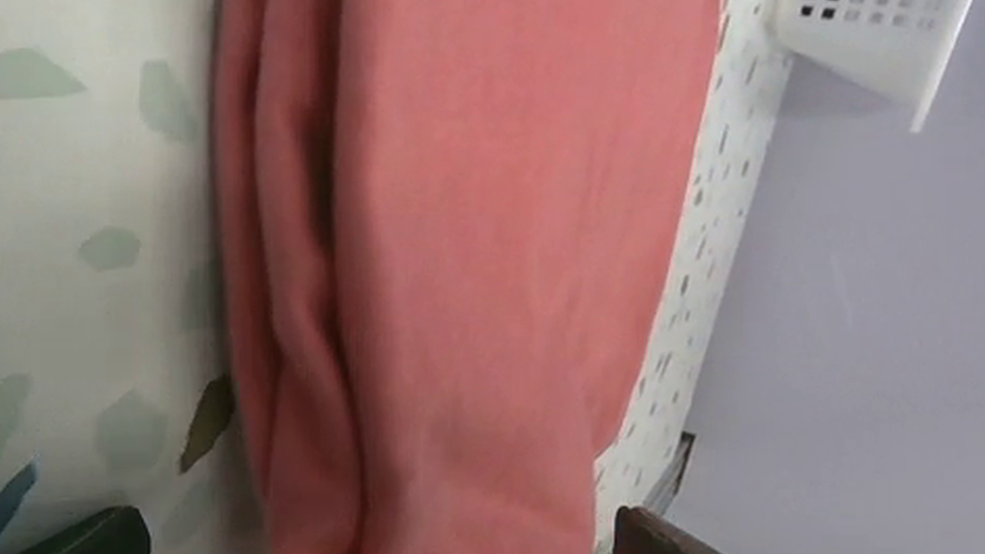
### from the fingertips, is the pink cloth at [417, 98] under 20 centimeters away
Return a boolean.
true

